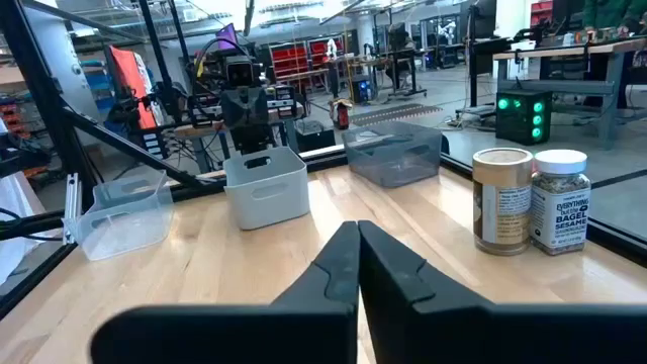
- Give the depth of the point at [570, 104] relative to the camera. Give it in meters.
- 3.55 m
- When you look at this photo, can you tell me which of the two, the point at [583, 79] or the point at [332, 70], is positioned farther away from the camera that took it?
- The point at [332, 70]
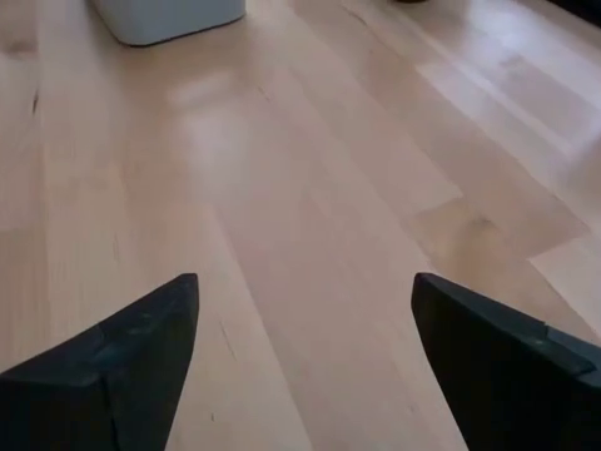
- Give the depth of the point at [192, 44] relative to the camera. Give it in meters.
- 0.36 m
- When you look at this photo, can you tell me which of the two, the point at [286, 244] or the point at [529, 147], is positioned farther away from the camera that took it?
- The point at [529, 147]
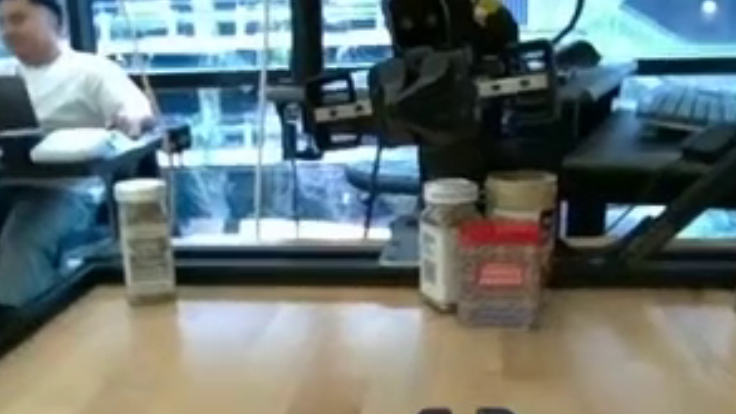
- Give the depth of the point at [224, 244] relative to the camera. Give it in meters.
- 0.85 m
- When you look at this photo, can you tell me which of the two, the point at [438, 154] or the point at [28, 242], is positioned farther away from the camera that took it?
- The point at [28, 242]
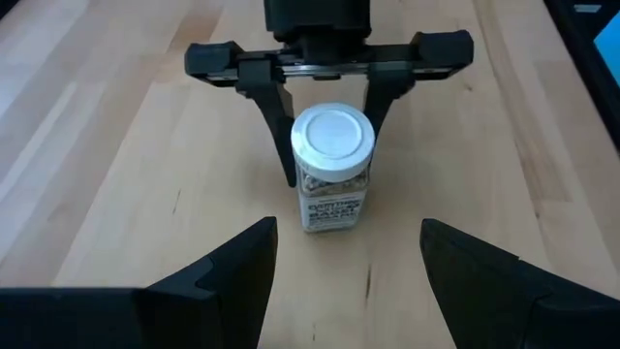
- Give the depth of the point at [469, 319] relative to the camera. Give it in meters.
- 0.08 m
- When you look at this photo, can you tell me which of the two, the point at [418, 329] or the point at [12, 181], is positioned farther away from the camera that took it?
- The point at [12, 181]
